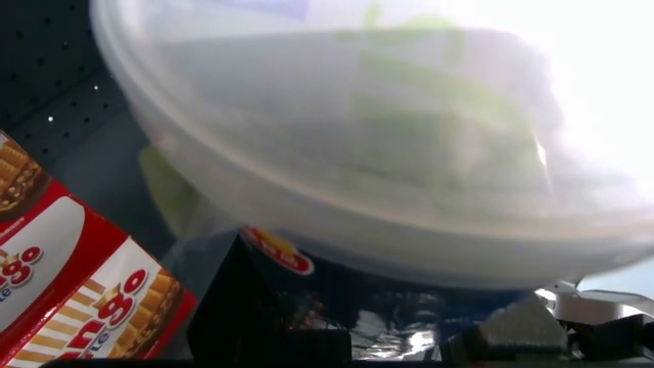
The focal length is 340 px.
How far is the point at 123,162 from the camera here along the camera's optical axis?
13.72 inches

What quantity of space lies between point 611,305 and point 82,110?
0.624 m

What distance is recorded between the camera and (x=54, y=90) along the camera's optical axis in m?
0.305

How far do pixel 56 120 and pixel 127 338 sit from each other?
0.237 meters

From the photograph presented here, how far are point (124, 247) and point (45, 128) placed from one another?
233 mm

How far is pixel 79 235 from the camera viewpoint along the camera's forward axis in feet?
0.538

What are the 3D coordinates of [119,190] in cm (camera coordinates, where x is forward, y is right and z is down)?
(33.4, -20.9, 0.2)

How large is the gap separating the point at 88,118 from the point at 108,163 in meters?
0.051

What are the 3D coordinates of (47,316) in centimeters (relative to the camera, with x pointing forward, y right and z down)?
(14.5, -12.3, 5.6)

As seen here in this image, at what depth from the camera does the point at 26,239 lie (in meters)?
0.160

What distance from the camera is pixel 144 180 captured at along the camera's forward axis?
0.342 metres

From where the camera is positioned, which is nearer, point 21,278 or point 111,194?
point 21,278

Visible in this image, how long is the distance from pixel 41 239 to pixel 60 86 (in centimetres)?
22.0

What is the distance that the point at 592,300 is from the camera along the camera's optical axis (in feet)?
1.308

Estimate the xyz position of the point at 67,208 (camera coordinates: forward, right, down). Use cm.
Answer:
(17.1, -13.4, 1.0)

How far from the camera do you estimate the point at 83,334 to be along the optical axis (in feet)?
0.553

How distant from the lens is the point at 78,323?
16.2 centimetres

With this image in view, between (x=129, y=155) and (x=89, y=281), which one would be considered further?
(x=129, y=155)

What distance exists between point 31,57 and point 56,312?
24.7cm

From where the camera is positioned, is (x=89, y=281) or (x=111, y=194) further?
(x=111, y=194)

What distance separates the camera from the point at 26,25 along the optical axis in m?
0.267
